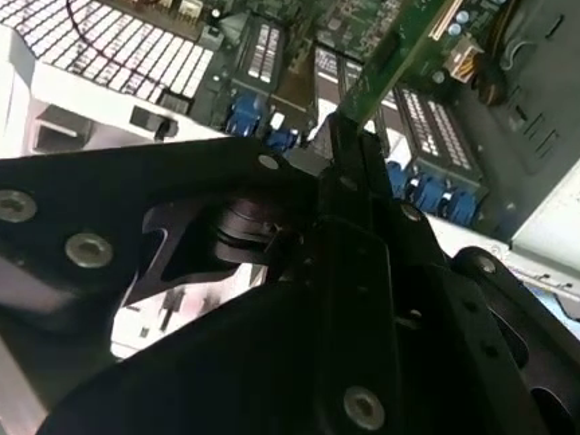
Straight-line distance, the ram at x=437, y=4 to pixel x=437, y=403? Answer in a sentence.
Between the ram at x=437, y=4 and pixel x=437, y=403, the distance is 4.7 in.
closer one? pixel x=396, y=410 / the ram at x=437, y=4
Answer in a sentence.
From the camera's viewpoint, the closer of pixel x=396, y=410 and the ram at x=437, y=4 is pixel x=396, y=410.
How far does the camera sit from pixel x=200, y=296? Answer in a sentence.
From where the picture was taken, pixel x=200, y=296 is about 20.1 in away.
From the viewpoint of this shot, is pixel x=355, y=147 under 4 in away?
No.
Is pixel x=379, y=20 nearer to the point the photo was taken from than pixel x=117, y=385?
No.
